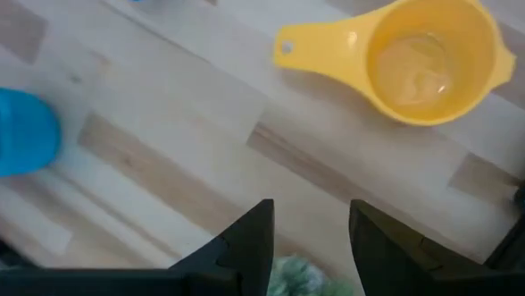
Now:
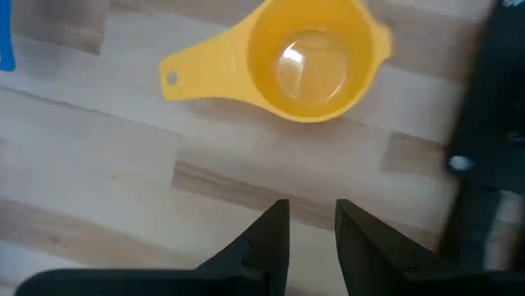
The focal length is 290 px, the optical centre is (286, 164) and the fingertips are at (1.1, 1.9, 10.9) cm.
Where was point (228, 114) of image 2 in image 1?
[319, 93]
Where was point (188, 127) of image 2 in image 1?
[278, 94]
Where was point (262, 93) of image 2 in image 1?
[370, 82]
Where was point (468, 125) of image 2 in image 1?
out of view
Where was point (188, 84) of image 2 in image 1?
[301, 56]
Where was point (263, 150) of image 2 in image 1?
[343, 135]
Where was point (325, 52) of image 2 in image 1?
[432, 60]
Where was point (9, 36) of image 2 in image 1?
out of view
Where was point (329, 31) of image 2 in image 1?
[445, 42]
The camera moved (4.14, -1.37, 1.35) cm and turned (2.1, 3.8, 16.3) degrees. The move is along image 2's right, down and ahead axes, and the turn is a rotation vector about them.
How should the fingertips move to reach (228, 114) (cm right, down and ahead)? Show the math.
Same point in image 1: (319, 93)
Lens distortion: small
Corrected for the turn = (319, 93) rotated by (-2.1, -3.8, -16.3) degrees = (280, 101)
Disparity in x = 280 - 228 = 52 px
Pixels from centre = 280 - 286 = -6 px
Depth = (focal length × move right - pixels from centre × move ahead) / disparity = (290 × 4.14 - (-6) × 1.35) / 52 = (1200.6 - (-8.1)) / 52 = 1208.7 / 52 = 23.2 cm
Right of the camera = (x - centre x) × depth / focal length = (228 - 286) × 23.2 / 290 = -4.6 cm
Down from the camera = (y - centre y) × depth / focal length = (114 - 164) × 23.2 / 290 = -4.0 cm
Offset = (right, down, depth) - fingertips = (-4.6, -4.0, 23.2) - (1.1, 1.9, 10.9) = (-5.7, -5.9, 12.3) cm
Between the fingers? no
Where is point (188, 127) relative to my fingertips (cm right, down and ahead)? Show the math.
Same point in image 1: (278, 94)
Lens distortion: small
Corrected for the turn = (278, 94) rotated by (-2.1, -3.8, -16.3) degrees = (241, 112)
Disparity in x = 241 - 188 = 53 px
Pixels from centre = 241 - 286 = -45 px
Depth = (focal length × move right - pixels from centre × move ahead) / disparity = (290 × 4.14 - (-45) × 1.35) / 53 = (1200.6 - (-60.75)) / 53 = 1261.35 / 53 = 23.8 cm
Right of the camera = (x - centre x) × depth / focal length = (188 - 286) × 23.8 / 290 = -8.0 cm
Down from the camera = (y - centre y) × depth / focal length = (127 - 164) × 23.8 / 290 = -3.0 cm
Offset = (right, down, depth) - fingertips = (-8.0, -3.0, 23.8) - (1.1, 1.9, 10.9) = (-9.1, -4.9, 12.9) cm
Between the fingers? no
